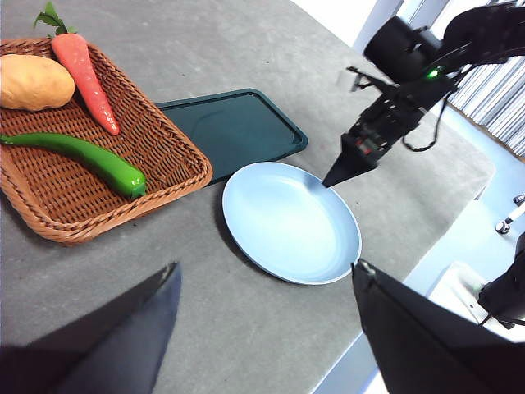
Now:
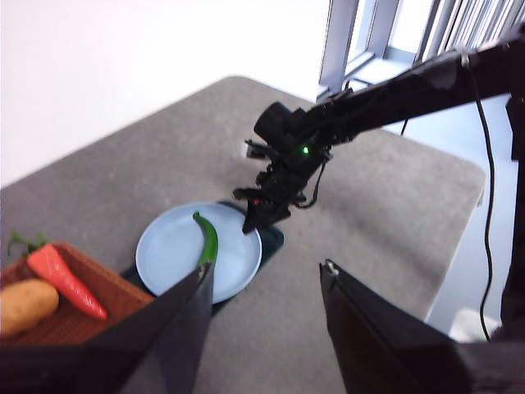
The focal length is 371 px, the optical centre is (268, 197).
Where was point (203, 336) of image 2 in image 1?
on the gripper
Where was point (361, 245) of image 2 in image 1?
[377, 177]
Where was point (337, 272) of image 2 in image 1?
on the gripper
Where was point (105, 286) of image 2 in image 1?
[128, 100]
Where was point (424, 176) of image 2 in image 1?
[443, 148]
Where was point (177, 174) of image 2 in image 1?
[212, 51]
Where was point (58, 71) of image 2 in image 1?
out of view
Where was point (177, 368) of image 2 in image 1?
on the gripper
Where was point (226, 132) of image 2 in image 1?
[267, 39]
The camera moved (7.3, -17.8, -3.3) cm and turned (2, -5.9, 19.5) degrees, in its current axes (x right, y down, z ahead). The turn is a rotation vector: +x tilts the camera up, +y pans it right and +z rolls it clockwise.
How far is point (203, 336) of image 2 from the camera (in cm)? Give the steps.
Match in image 1: it moves with the camera, so can't triangulate
Depth ≈ 11.7 cm
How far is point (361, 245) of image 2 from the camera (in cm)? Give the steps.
Match in image 1: (377, 177)
Lens distortion: small
Without the rotation = (377, 177) rotated by (-2, 5.9, -19.5) degrees = (407, 146)
Shift in y = 146 - 245 = -99 px
Pixels from centre = 146 - 197 = -51 px
Depth = (focal length · move down - pixels from centre · move ahead) / shift = (371 · (-17.8) - (-51) · (-3.3)) / (-99) = (-6603.8 - 168.3) / (-99) = -6772.1 / (-99) = 68.4 cm
